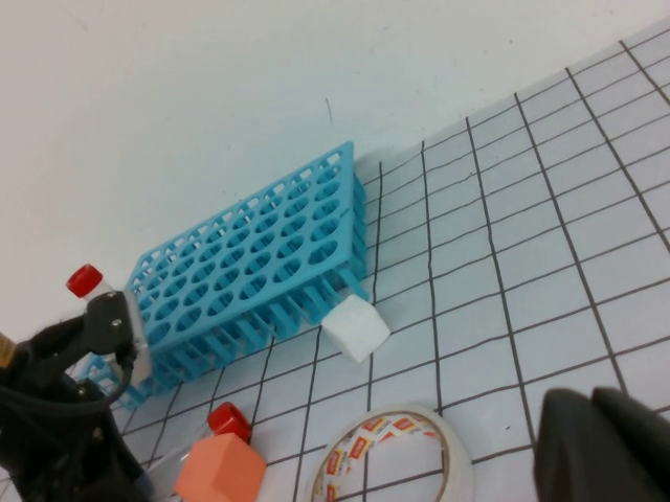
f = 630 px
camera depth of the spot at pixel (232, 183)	684 millimeters.
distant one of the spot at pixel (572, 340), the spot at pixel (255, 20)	The spot at pixel (255, 20).
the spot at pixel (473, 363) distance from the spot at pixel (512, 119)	266 millimeters.
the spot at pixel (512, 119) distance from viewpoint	546 millimeters.
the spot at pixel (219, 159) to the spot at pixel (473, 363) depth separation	304 millimeters.
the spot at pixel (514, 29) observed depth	547 millimeters.
